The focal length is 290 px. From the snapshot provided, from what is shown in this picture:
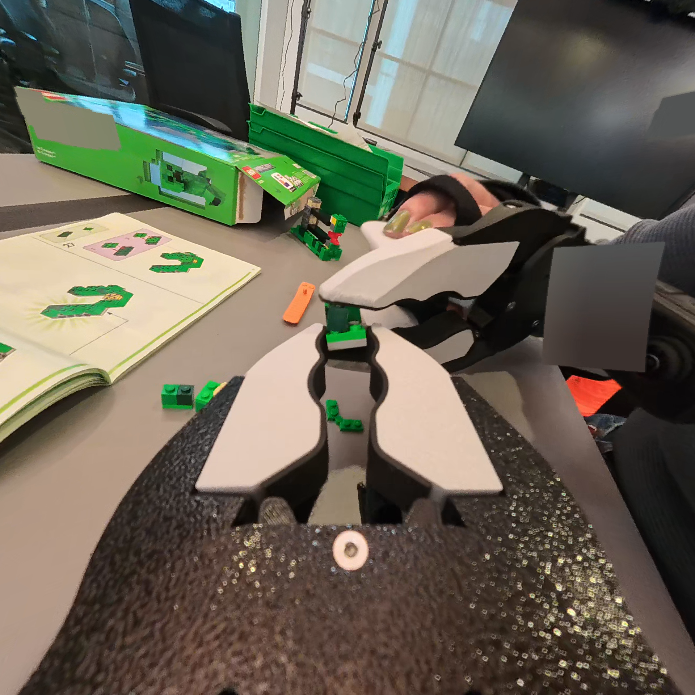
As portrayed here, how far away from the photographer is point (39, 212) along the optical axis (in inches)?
11.56

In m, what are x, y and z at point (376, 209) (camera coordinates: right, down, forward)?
(0.057, -0.268, 0.567)

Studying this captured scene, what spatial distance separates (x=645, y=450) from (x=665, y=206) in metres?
3.090

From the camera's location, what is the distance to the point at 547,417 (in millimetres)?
286

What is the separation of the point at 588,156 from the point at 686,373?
2.979 m

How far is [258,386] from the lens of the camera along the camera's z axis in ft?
0.297

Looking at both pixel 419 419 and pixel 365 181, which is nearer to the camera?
pixel 419 419

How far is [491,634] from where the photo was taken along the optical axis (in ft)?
0.135

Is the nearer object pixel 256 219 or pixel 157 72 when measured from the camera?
pixel 256 219

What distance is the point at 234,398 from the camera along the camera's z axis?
86 mm

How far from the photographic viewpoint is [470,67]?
3.099 meters

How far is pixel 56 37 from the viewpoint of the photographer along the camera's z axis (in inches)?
88.65

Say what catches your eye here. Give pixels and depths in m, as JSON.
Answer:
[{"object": "desk", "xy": [113, 489], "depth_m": 0.137}, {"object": "green bent plate", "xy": [351, 426], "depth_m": 0.202}, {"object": "orange separator", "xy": [299, 302], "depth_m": 0.300}, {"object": "box", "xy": [150, 161], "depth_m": 0.366}, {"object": "open booklet", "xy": [94, 300], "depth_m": 0.221}, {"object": "two-tone brick", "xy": [177, 395], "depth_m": 0.170}]

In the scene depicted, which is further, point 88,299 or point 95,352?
point 88,299

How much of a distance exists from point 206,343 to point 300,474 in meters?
0.189

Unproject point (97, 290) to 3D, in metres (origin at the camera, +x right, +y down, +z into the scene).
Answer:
(-0.198, -0.045, 0.231)

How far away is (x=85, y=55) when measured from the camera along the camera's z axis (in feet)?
7.698

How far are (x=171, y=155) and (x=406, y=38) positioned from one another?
422.5 centimetres
